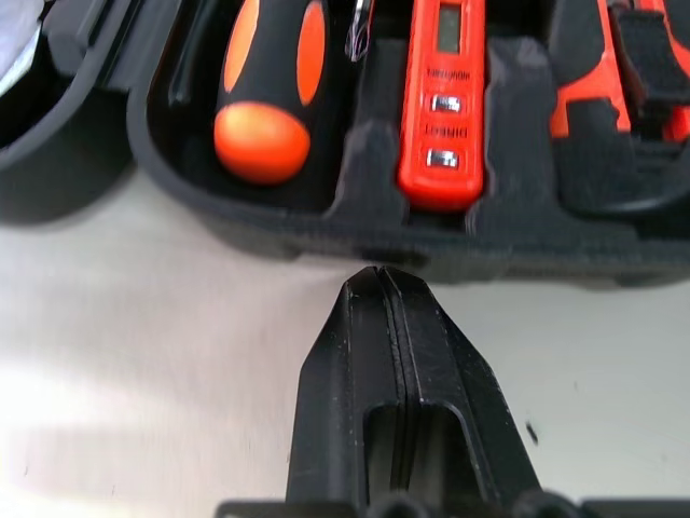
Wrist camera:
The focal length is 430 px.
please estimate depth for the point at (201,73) 10.1 centimeters
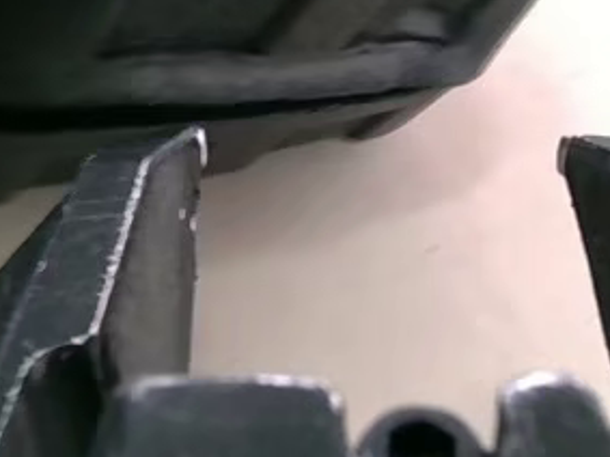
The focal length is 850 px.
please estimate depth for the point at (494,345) 18.3 centimeters
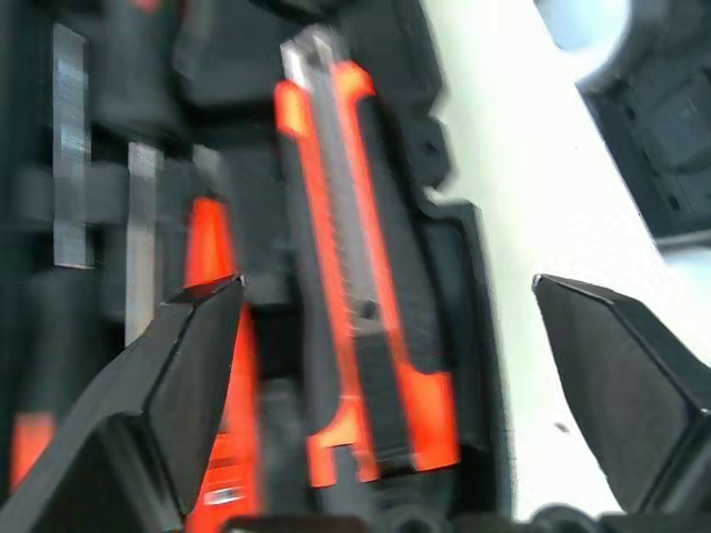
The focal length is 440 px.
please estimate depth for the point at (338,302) 11.9 centimeters
